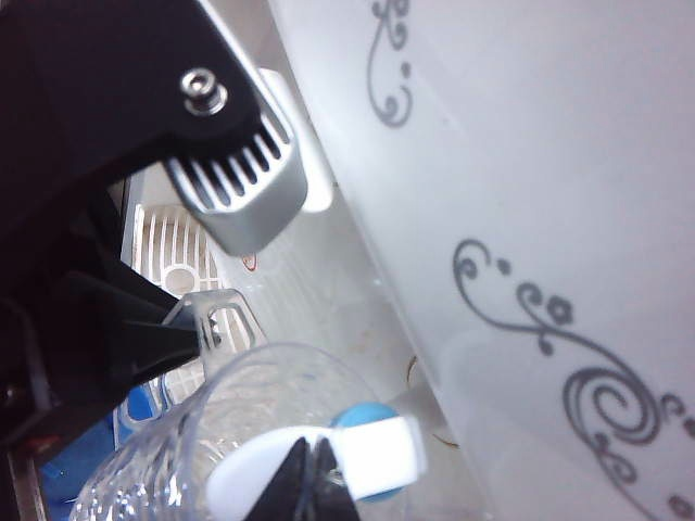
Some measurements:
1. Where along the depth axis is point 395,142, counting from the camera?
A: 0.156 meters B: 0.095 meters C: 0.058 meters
B
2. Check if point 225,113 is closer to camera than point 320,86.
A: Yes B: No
A
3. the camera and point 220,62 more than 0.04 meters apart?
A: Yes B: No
A
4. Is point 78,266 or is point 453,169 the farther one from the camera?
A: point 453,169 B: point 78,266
B
